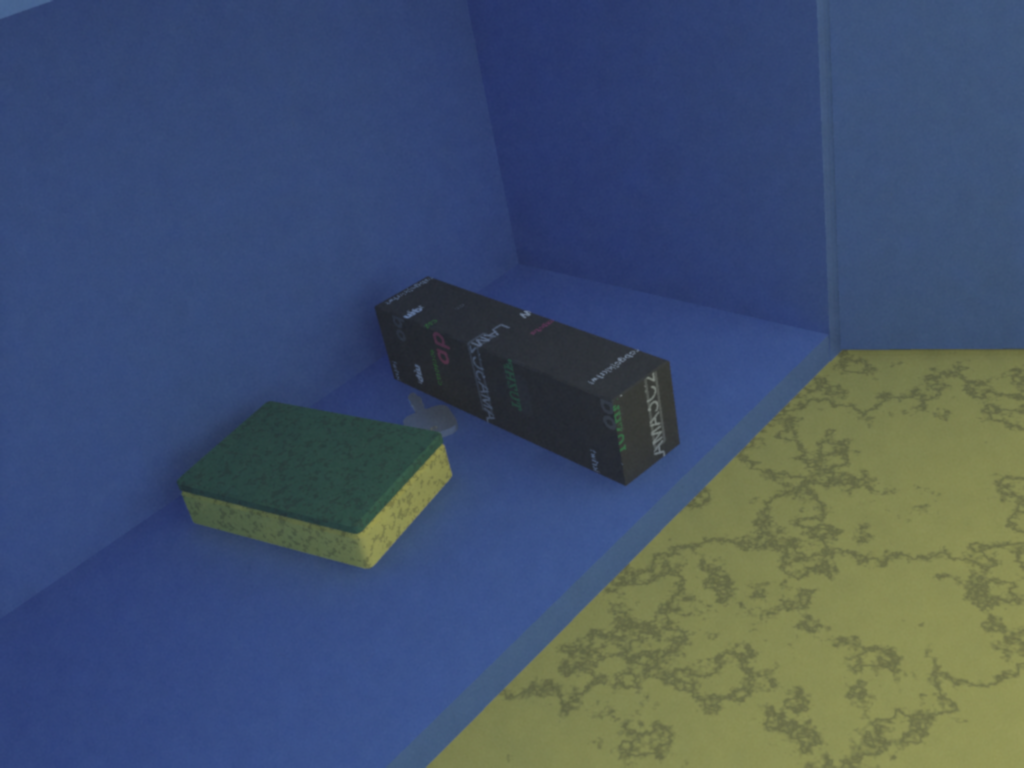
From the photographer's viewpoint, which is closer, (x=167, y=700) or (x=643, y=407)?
(x=167, y=700)

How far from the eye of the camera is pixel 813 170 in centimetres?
55.9

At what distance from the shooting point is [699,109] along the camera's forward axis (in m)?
0.585

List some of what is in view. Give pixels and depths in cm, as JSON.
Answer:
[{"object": "key", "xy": [431, 417], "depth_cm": 59.9}]

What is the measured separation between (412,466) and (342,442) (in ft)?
0.149

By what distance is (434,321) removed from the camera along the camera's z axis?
0.593 metres

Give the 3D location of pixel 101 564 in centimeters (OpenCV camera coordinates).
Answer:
(-19.7, 8.6, 54.9)

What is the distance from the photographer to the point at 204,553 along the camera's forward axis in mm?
542

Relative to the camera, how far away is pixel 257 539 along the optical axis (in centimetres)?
54.0

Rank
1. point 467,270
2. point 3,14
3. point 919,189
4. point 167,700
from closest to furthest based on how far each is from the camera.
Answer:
point 3,14
point 167,700
point 919,189
point 467,270

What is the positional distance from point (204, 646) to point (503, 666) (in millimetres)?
131

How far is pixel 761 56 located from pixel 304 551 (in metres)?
0.316

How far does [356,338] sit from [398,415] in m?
0.064

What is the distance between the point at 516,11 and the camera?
0.633 metres

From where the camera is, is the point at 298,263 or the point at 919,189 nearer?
the point at 919,189

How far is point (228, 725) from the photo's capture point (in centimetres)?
44.6

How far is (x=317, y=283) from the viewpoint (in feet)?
2.038

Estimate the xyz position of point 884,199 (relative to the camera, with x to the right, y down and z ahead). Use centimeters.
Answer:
(18.3, -9.0, 56.3)
